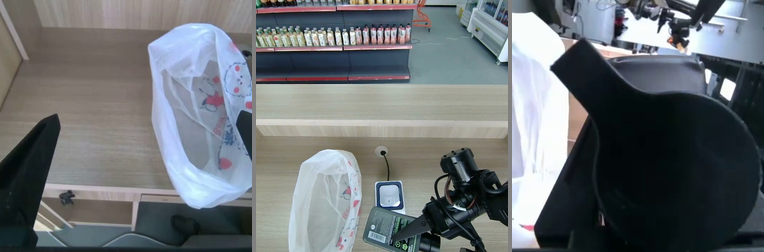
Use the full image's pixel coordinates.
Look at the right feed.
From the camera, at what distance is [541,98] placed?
39.3cm

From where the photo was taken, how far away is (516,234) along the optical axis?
32.5 cm

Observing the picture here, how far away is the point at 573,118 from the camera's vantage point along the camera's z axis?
0.744 meters

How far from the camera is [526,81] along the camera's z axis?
1.239 ft

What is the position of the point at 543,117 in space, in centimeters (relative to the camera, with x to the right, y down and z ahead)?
(-17.1, -1.6, 40.8)

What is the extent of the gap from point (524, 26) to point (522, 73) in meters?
0.089

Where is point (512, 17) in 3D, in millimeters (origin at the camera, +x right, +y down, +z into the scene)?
(-152, -131, 268)

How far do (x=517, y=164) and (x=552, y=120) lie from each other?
111mm

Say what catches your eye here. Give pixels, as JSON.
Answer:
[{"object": "dark pack", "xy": [665, 73]}]

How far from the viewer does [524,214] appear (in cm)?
36.9

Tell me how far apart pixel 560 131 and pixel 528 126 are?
2.39 inches

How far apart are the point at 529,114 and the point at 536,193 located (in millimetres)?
145

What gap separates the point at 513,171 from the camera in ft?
1.365

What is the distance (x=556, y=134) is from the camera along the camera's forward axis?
42.2cm

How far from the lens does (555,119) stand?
0.410 meters
